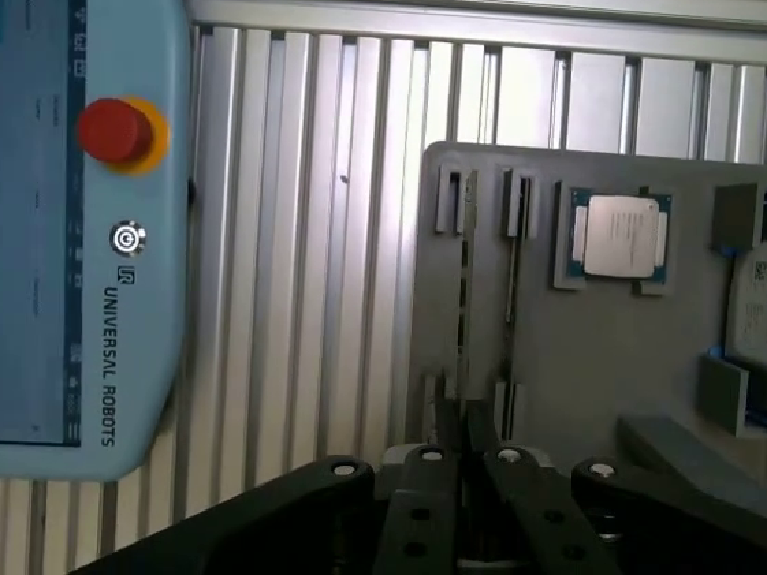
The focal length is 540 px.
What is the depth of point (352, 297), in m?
0.304
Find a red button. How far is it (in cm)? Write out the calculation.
Position in the image: (115, 134)
Endpoints: (115, 99), (115, 163)
Span in the image = 163 - 99 = 64 px
Real span ≈ 2.9 cm
Distance from the camera = focal length × real span / span in the image = 540 × 2.9 / 64 = 24.5 cm
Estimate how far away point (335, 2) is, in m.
0.302
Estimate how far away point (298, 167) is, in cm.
30.2
